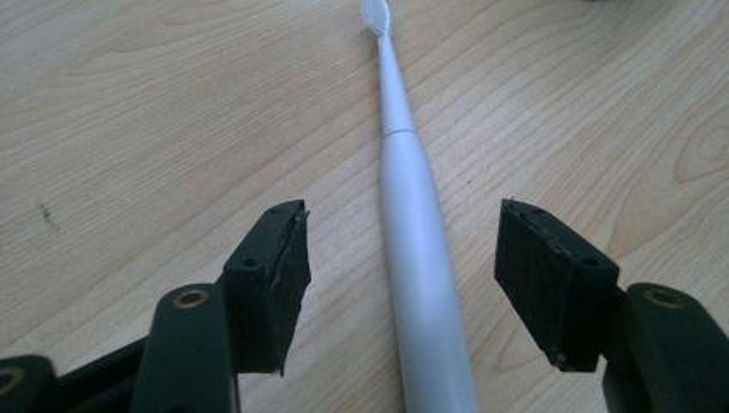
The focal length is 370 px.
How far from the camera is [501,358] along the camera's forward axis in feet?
0.494

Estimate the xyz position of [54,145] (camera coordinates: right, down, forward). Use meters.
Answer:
(-0.146, -0.029, 0.173)

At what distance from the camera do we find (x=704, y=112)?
191 millimetres

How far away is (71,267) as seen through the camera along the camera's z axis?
0.513ft

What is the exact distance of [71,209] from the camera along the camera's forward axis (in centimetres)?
16.4

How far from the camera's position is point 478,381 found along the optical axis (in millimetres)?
148

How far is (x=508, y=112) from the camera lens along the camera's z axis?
0.614 ft

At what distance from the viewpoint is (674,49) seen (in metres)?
0.203

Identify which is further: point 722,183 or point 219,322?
point 722,183

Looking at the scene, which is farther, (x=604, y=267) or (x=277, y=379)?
(x=277, y=379)

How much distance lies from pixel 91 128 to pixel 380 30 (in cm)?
15.0

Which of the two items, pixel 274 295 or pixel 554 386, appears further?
pixel 554 386

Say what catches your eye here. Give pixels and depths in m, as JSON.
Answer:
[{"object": "toothbrush", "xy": [413, 224], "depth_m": 0.149}]

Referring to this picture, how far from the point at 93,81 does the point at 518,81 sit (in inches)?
8.49

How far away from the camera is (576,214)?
17.1 centimetres

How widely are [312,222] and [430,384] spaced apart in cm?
8.0

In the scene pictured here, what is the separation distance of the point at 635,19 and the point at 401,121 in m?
0.155

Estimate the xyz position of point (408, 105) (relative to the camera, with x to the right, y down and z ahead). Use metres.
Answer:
(0.021, -0.049, 0.180)
